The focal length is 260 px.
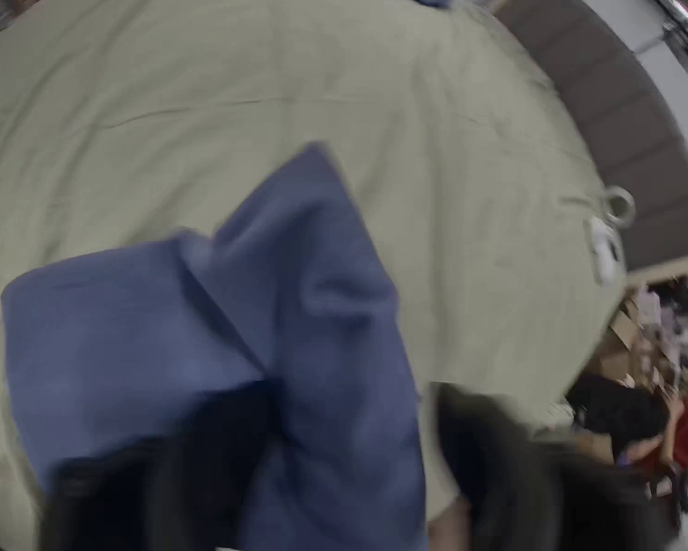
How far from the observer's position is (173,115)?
5.19 inches

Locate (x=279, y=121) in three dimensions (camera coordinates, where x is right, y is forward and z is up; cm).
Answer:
(-4.5, 15.6, 10.5)

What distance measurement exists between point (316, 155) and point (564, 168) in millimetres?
432

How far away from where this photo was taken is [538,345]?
0.675ft

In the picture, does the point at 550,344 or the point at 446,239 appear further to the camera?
the point at 550,344

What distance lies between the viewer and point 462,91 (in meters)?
0.24

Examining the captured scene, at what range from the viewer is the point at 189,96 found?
5.42 inches

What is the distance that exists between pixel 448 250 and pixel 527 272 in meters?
0.11

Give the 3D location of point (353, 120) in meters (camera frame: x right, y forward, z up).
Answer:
(0.006, 0.176, 0.117)

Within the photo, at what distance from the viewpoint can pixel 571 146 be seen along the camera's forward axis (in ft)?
1.19

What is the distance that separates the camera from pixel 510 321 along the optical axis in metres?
0.19

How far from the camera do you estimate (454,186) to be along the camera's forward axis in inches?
7.74

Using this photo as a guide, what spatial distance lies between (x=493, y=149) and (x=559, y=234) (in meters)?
0.14

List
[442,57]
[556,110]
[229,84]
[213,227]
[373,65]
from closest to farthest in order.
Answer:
[213,227] < [229,84] < [373,65] < [442,57] < [556,110]

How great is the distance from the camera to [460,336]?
0.562 feet

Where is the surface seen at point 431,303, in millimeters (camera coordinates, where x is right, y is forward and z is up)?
(58, 167, -19)

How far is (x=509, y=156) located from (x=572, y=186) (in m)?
0.20

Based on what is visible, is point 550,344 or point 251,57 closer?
point 251,57

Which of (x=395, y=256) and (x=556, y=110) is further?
(x=556, y=110)

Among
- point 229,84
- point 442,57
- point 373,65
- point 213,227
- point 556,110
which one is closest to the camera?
point 213,227

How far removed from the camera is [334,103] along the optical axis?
173mm

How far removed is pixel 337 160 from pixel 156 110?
0.451 feet

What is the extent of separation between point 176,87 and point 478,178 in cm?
26.7
